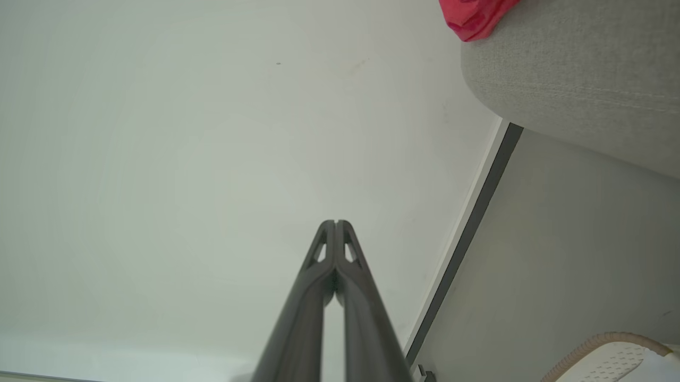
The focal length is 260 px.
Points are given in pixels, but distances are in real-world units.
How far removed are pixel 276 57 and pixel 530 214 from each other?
65.7 cm

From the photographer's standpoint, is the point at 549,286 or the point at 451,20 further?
the point at 549,286

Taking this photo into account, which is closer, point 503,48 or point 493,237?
point 503,48

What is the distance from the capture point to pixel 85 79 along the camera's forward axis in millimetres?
516

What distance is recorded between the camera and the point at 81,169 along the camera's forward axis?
1.991ft

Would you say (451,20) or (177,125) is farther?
(177,125)

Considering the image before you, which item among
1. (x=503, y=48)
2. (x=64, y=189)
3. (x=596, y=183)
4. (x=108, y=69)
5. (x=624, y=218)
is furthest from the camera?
(x=64, y=189)

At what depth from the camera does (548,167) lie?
1.815 ft

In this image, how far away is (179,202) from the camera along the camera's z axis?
668 mm

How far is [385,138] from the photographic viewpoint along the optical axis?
0.621m

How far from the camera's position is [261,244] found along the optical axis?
0.746 m

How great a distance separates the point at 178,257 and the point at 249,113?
0.474 meters

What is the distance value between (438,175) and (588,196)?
0.303 m

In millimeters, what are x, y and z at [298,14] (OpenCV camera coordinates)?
(-78, -383, 491)

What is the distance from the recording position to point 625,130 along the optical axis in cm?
16.9

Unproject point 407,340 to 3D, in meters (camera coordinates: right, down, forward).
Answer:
(0.261, 0.491, 0.990)

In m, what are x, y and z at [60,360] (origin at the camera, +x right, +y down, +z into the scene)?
(-1.076, 0.572, 0.931)

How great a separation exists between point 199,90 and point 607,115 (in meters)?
0.644

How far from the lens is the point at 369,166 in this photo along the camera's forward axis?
65.3 centimetres

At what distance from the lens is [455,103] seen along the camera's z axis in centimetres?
59.3

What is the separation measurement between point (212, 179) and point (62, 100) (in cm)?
34.8

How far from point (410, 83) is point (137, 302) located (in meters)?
1.021

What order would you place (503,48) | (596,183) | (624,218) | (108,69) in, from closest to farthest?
1. (503,48)
2. (624,218)
3. (596,183)
4. (108,69)
